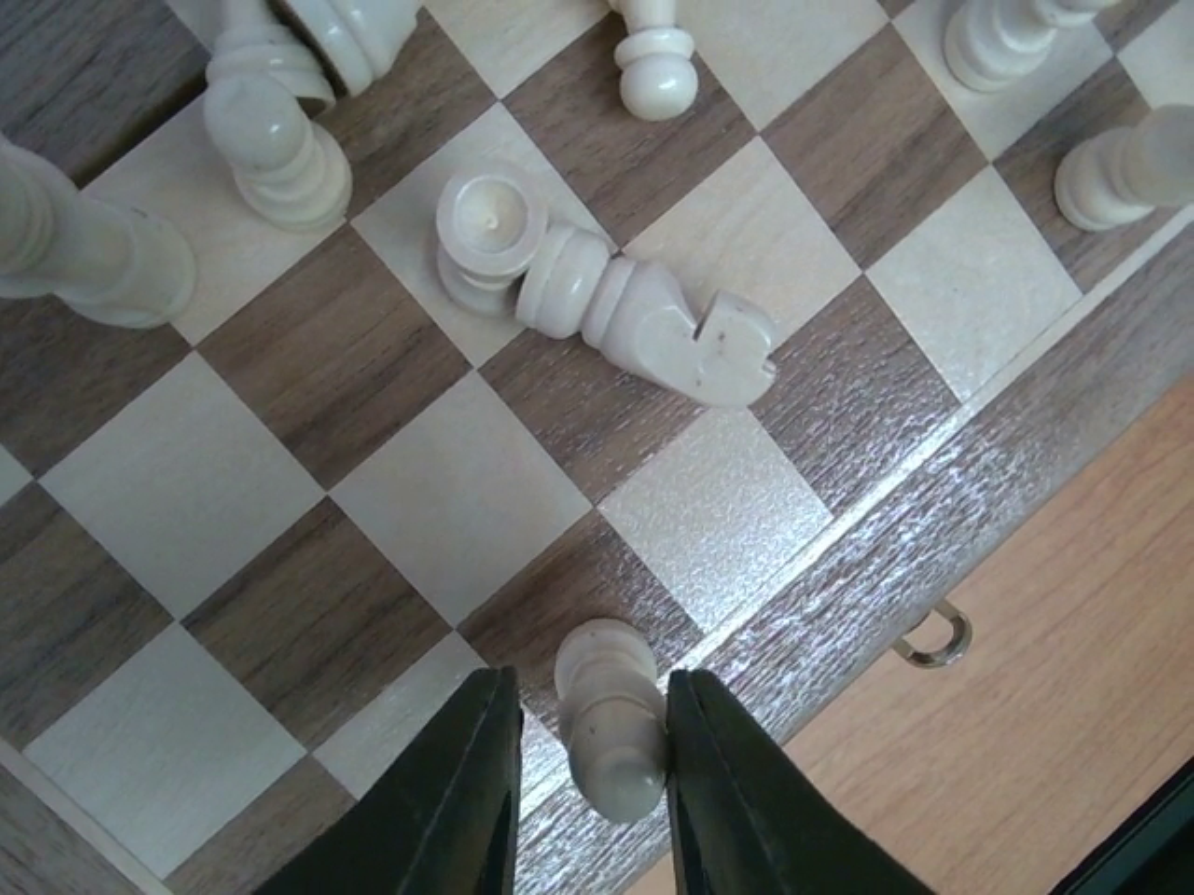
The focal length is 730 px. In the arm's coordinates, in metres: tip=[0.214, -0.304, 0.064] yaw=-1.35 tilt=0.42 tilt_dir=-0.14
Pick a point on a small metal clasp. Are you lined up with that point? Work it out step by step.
Small metal clasp: pixel (943, 657)
Going straight down, the gripper lands at: (595, 713)
Error right in the picture ≈ 0.070 m
Error up in the picture ≈ -0.007 m (as if seen from straight overhead; perspective puts the point's pixel above the landing spot)
Picture right, in the arm's axes = (cos(yaw), sin(yaw)) = (cos(-1.35), sin(-1.35)) = (0.219, -0.976)
Picture up, in the arm's axes = (-sin(yaw), cos(yaw)) = (0.976, 0.219)
Move = error right * picture right + error up * picture up = 0.070 * (0.219, -0.976) + (-0.007) * (0.976, 0.219) = (0.008, -0.070) m
Target = tip + move = (0.214, -0.304) + (0.008, -0.070) = (0.222, -0.374) m
Length of the move = sqrt(0.008^2 + (-0.070)^2) = 0.070 m
Lined up (within 0.02 m)? 0.070 >= 0.02, so no
